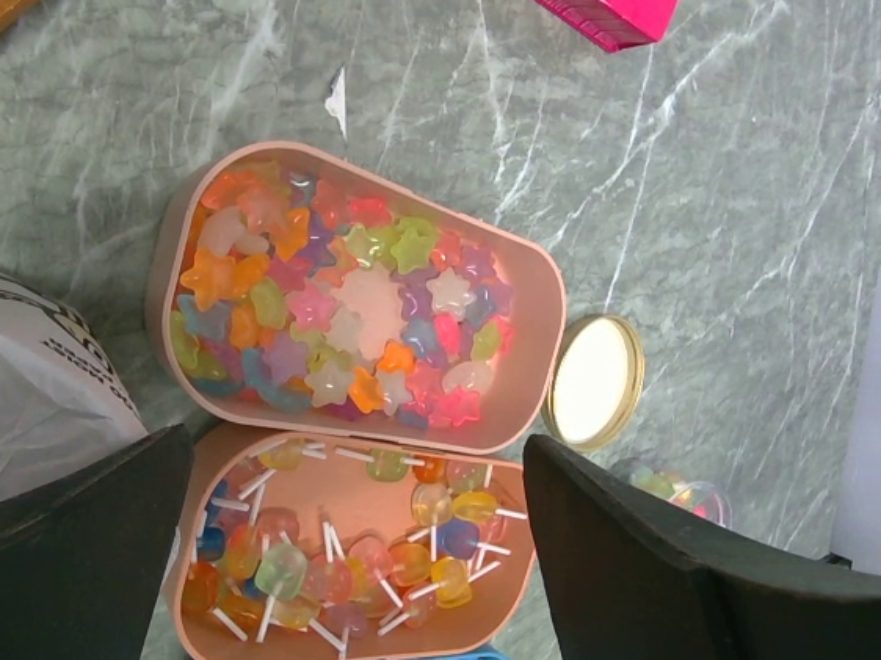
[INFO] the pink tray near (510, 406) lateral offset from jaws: 0.072 meters to the right
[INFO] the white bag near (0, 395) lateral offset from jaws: 0.066 meters to the left
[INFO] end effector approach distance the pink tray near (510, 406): 0.106 meters
